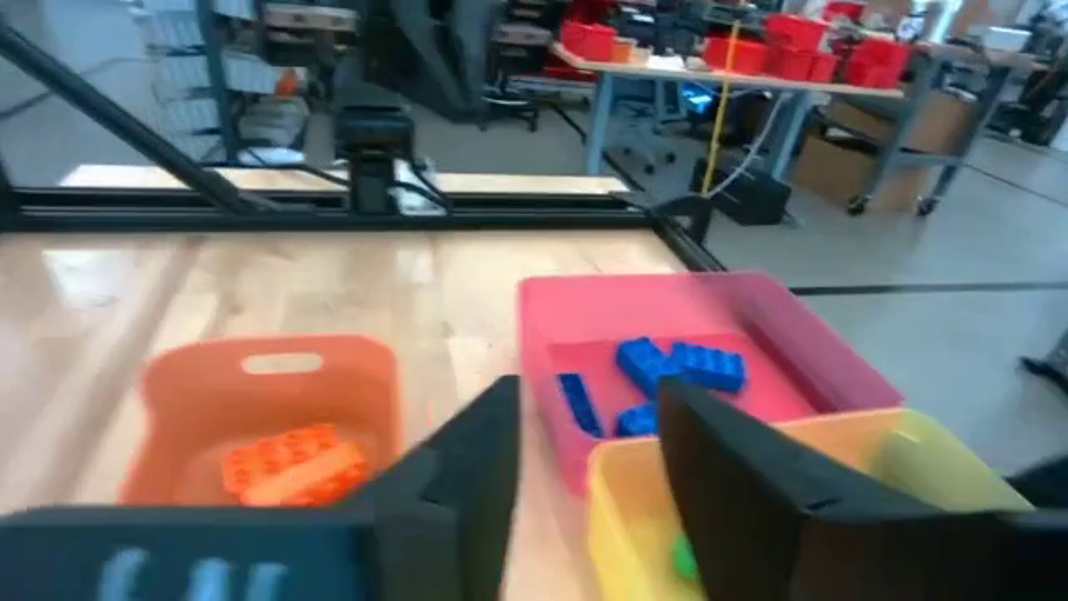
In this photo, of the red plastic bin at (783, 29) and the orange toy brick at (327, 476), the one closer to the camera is the orange toy brick.
